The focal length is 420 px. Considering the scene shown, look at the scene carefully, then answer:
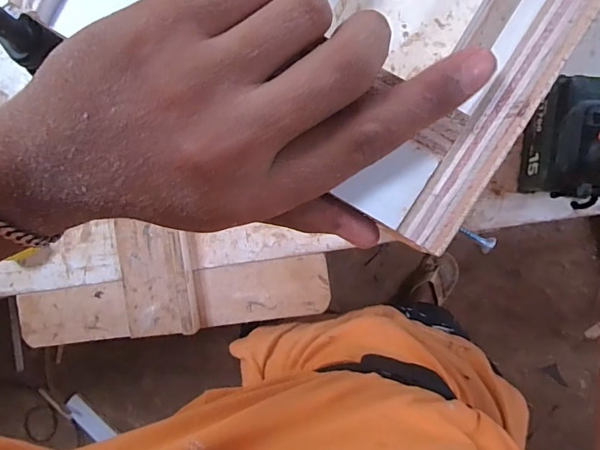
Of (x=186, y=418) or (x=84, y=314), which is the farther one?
(x=84, y=314)

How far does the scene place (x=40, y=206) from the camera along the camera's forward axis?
159 millimetres

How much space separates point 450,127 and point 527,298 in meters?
1.343

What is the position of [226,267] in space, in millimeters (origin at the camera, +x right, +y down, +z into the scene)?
(-110, 62, 616)

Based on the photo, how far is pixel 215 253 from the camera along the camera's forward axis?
2.028 feet

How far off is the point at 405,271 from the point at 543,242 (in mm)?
398

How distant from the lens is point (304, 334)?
0.564 metres

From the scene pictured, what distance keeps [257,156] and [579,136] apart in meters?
0.463

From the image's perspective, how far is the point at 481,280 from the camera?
1.394m

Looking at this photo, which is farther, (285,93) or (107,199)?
(107,199)

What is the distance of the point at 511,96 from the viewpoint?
0.155 m

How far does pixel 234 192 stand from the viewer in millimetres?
140

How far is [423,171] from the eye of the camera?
15.6cm

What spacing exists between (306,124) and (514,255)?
1.380 metres

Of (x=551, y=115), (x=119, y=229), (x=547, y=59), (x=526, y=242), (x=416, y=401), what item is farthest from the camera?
(x=526, y=242)

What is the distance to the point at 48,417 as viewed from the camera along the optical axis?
1.414m

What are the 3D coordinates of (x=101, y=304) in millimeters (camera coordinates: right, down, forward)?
(-307, 123, 629)

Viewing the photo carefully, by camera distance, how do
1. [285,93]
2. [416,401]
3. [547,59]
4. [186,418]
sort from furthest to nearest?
1. [416,401]
2. [186,418]
3. [547,59]
4. [285,93]

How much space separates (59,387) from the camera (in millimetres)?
1424

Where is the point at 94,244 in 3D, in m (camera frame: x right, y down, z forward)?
(-0.316, 0.030, 0.626)

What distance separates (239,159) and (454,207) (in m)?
0.079

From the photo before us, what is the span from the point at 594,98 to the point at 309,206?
45.8 cm

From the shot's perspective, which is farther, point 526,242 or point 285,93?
point 526,242
